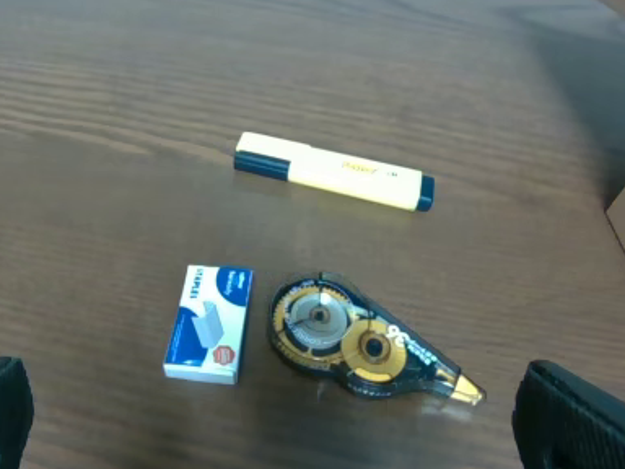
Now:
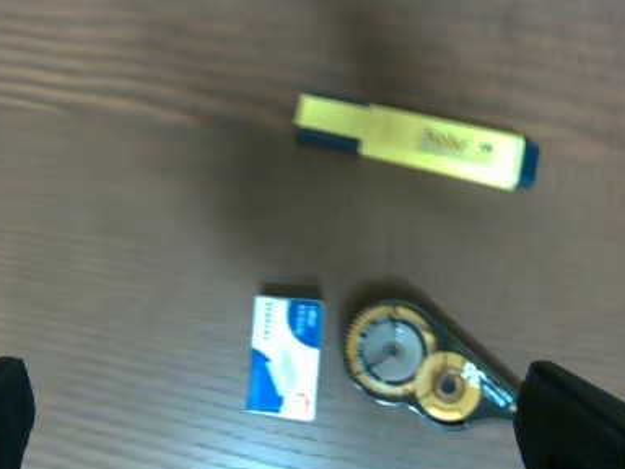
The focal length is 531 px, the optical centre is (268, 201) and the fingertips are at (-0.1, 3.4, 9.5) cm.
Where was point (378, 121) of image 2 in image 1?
[304, 152]
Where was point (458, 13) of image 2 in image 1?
[364, 109]
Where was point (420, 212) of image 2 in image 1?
[339, 224]
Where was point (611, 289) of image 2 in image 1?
[510, 288]
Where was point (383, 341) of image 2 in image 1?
[310, 304]
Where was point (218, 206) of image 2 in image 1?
[159, 209]
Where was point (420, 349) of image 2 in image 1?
[346, 316]
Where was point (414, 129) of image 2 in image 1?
[334, 159]
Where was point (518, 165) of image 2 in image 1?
[418, 189]
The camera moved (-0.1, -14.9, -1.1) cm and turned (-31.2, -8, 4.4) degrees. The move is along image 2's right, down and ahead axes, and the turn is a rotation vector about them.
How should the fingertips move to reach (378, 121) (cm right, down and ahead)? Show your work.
In image 1: (304, 152)
Lens distortion: small
Without the rotation = (304, 152) rotated by (31.2, 8, -4.4) degrees = (382, -204)
Shift in y = -204 - 121 = -325 px
Pixels from centre = -204 - 201 = -405 px
Depth = (focal length * move down - pixels from centre * move ahead) / shift = (531 * (-14.9) - (-405) * (-1.1)) / (-325) = (-7911.9 - 445.5) / (-325) = -8357.4 / (-325) = 25.7 cm
Right of the camera = (x - centre x) * depth / focal length = (378 - 268) * 25.7 / 531 = 5.3 cm
Down from the camera = (y - centre y) * depth / focal length = (121 - 201) * 25.7 / 531 = -3.9 cm
From the fingertips = (right, down, depth) - fingertips = (5.3, -3.9, 25.7) - (-0.1, 3.4, 9.5) = (5.4, -7.3, 16.2) cm
Between the fingers? no
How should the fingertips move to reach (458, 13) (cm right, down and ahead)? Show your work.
In image 1: (364, 109)
Lens distortion: small
Without the rotation = (364, 109) rotated by (31.2, 8, -4.4) degrees = (465, -290)
Shift in y = -290 - 13 = -303 px
Pixels from centre = -290 - 201 = -491 px
Depth = (focal length * move down - pixels from centre * move ahead) / shift = (531 * (-14.9) - (-491) * (-1.1)) / (-303) = (-7911.9 - 540.1) / (-303) = -8452 / (-303) = 27.9 cm
Right of the camera = (x - centre x) * depth / focal length = (458 - 268) * 27.9 / 531 = 10.0 cm
Down from the camera = (y - centre y) * depth / focal length = (13 - 201) * 27.9 / 531 = -9.9 cm
From the fingertips = (right, down, depth) - fingertips = (10.0, -9.9, 27.9) - (-0.1, 3.4, 9.5) = (10.1, -13.3, 18.4) cm
Between the fingers? no
